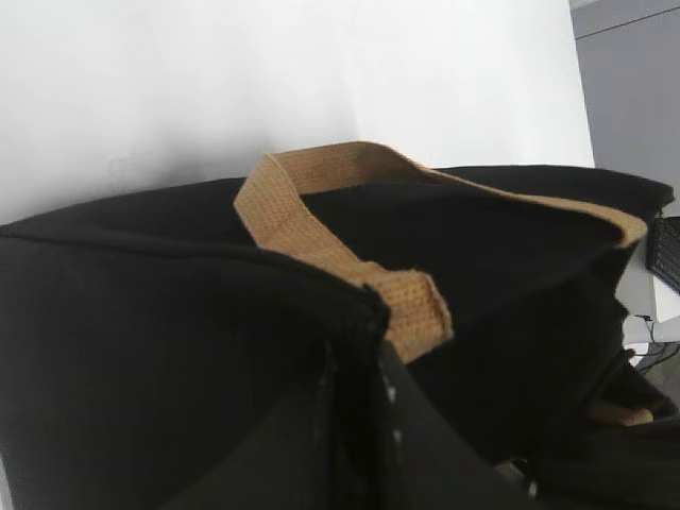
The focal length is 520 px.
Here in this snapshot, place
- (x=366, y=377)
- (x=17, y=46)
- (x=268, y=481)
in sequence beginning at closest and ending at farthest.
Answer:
(x=268, y=481), (x=366, y=377), (x=17, y=46)

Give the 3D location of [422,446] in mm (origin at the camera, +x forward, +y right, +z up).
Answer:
(75, 11, -30)

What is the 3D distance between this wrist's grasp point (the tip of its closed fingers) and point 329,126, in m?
0.206

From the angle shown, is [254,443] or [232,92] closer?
[254,443]

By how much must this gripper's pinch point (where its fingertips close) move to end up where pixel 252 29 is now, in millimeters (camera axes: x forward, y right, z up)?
(140, -47, 137)

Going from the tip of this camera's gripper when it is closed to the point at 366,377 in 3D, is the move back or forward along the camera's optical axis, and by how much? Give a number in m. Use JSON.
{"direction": "back", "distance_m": 0.024}

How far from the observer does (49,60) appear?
20.0 centimetres

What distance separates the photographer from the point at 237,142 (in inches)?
10.07

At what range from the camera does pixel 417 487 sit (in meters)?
0.065

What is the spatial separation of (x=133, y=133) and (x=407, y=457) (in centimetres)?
19.3

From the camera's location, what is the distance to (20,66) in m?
0.193

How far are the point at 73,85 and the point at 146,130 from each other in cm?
3.1

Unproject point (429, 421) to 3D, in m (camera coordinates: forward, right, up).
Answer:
(0.085, 0.014, -0.029)

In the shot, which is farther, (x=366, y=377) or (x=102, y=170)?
(x=102, y=170)

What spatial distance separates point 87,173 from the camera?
0.209 meters

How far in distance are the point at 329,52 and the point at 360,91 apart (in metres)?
0.031

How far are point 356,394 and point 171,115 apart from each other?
7.07 inches

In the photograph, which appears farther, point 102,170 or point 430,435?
point 102,170

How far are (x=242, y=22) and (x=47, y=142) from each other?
0.359 ft

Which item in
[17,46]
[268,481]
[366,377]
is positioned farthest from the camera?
[17,46]

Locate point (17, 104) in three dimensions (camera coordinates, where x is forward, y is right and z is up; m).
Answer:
(0.193, -0.120, 0.050)

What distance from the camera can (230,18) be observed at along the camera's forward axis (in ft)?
0.825

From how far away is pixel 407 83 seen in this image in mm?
349

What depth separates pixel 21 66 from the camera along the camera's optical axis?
7.63 inches

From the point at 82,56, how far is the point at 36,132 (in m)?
0.036

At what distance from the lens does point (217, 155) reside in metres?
0.248
